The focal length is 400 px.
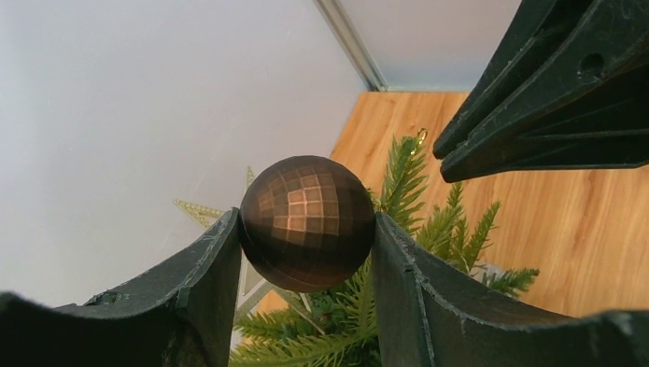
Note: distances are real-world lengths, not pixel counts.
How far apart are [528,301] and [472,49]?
42.8 centimetres

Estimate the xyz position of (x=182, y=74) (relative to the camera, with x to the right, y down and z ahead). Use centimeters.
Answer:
(-19.7, -15.2, 55.0)

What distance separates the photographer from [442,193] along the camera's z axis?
652 millimetres

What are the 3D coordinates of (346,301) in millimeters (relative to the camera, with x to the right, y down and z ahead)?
(12, 63, 220)

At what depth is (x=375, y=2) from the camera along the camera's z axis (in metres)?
0.698

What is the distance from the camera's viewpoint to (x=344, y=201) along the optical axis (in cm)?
13.1

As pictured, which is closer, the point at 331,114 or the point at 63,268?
the point at 63,268

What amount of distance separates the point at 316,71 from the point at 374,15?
0.478 feet

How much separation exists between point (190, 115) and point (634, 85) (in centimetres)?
52.9

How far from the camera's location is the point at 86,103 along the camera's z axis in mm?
460

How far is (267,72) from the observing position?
2.184 feet

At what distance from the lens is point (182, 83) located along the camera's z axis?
1.810 ft

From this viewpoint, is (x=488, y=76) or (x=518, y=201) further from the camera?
(x=518, y=201)

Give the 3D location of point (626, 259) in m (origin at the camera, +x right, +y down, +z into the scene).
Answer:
(0.362, 0.091, 0.494)

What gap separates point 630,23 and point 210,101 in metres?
0.550

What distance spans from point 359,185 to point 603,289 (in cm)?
49.1

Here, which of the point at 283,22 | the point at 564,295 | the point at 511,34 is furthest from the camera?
the point at 283,22

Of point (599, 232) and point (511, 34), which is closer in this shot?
point (511, 34)

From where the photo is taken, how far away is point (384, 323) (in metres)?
0.117

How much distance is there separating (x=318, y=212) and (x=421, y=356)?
0.057 m

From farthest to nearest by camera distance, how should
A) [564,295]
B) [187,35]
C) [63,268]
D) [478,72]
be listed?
[478,72] > [187,35] > [564,295] > [63,268]

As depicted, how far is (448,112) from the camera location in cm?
73.2

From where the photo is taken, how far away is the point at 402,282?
0.095m
